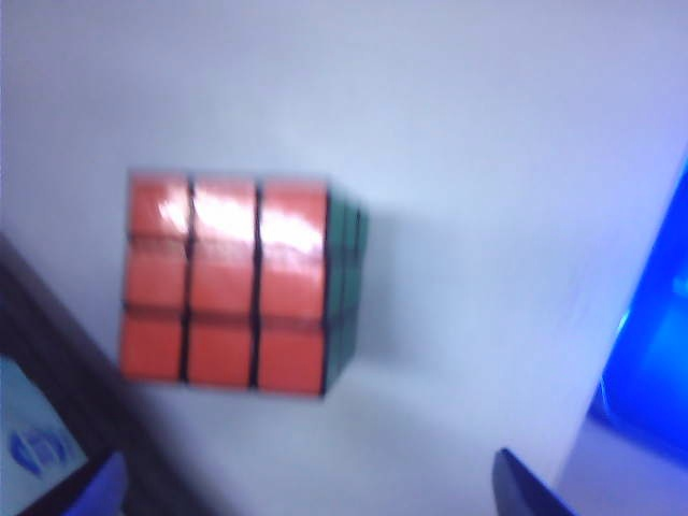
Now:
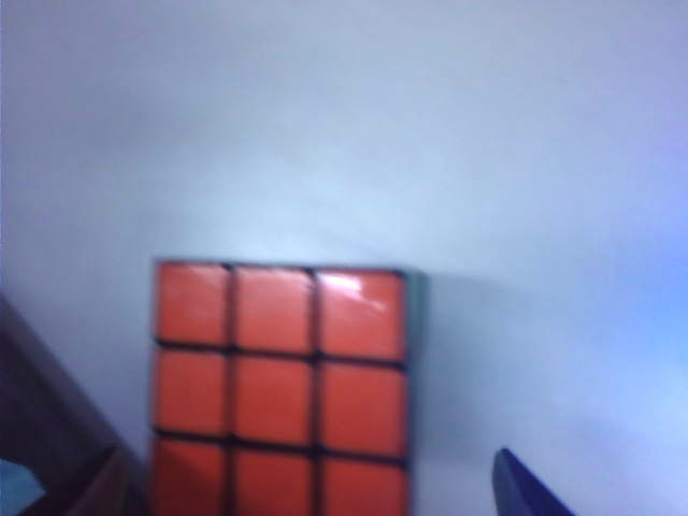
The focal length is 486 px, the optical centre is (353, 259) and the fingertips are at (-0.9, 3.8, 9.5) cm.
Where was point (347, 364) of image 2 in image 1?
[284, 252]
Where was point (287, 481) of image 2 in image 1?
[232, 346]
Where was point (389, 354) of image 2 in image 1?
[318, 244]
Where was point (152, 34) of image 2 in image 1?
out of view
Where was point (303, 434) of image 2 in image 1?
[245, 306]
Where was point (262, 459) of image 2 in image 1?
[212, 329]
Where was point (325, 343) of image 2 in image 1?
[266, 235]
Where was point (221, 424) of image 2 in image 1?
[179, 300]
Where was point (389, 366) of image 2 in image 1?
[318, 254]
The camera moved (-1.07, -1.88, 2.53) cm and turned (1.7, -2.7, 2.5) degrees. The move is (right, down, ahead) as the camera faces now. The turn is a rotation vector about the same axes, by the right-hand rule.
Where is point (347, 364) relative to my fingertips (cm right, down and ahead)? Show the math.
Match in image 1: (284, 252)
Lens distortion: small
Corrected for the turn = (284, 252) rotated by (-1.7, 2.7, -2.5) degrees = (307, 269)
Shift in y = 269 - 364 = -95 px
Pixels from centre = 269 - 259 = 10 px
Depth = (focal length * move down - pixels from centre * move ahead) / shift = (486 * (-1.88) - 10 * 2.53) / (-95) = (-913.68 - 25.3) / (-95) = -938.98 / (-95) = 9.9 cm
Right of the camera = (x - centre x) * depth / focal length = (347 - 353) * 9.9 / 486 = -0.1 cm
Down from the camera = (y - centre y) * depth / focal length = (364 - 259) * 9.9 / 486 = 2.1 cm
Offset = (right, down, depth) - fingertips = (-0.1, 2.1, 9.9) - (-0.9, 3.8, 9.5) = (0.8, -1.7, 0.4) cm
Between the fingers? maybe
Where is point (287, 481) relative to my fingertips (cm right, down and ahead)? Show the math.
Match in image 1: (232, 346)
Lens distortion: small
Corrected for the turn = (232, 346) rotated by (-1.7, 2.7, -2.5) degrees = (260, 365)
Shift in y = 365 - 481 = -116 px
Pixels from centre = 365 - 259 = 106 px
Depth = (focal length * move down - pixels from centre * move ahead) / shift = (486 * (-1.88) - 106 * 2.53) / (-116) = (-913.68 - 268.18) / (-116) = -1181.86 / (-116) = 10.2 cm
Right of the camera = (x - centre x) * depth / focal length = (287 - 353) * 10.2 / 486 = -1.4 cm
Down from the camera = (y - centre y) * depth / focal length = (481 - 259) * 10.2 / 486 = 4.7 cm
Offset = (right, down, depth) - fingertips = (-1.4, 4.7, 10.2) - (-0.9, 3.8, 9.5) = (-0.5, 0.9, 0.7) cm
Between the fingers? maybe
